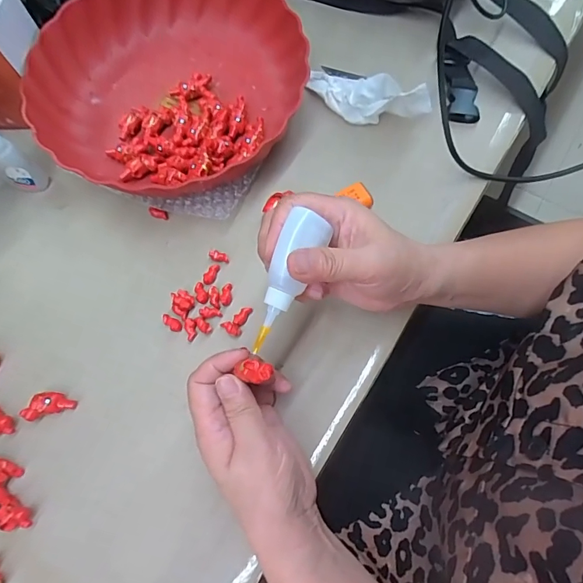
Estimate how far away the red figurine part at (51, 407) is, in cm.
32.1
